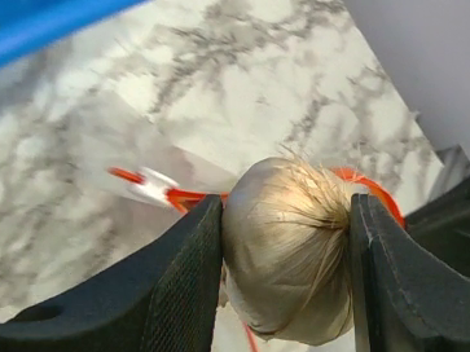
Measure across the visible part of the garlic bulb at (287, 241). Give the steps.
Real span ≈ 4.7 cm
Opposite edges: (286, 339), (288, 158)
Span in the image = √((288 − 286)² + (339 − 158)²) = 181 px
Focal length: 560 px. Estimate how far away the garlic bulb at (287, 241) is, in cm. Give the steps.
Distance = focal length × real span / span in the image = 560 × 4.7 / 181 = 14.5 cm
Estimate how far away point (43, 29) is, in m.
0.280
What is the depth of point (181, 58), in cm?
51.3
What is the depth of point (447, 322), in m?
0.067
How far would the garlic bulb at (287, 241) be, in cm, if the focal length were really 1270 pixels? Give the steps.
Distance = focal length × real span / span in the image = 1270 × 4.7 / 181 = 33.0 cm
